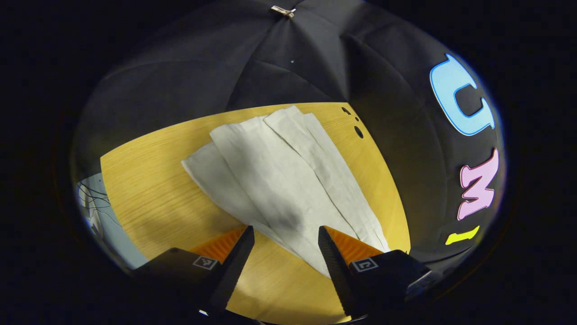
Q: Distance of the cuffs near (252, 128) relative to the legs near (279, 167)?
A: 7 centimetres
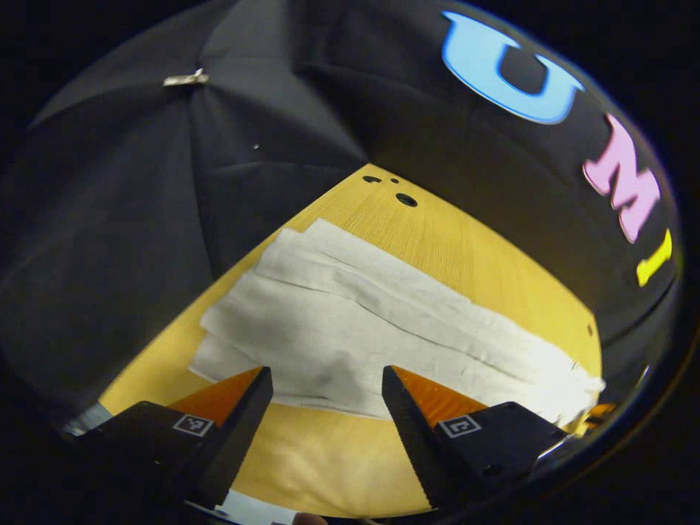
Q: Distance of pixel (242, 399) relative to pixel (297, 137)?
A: 65 centimetres
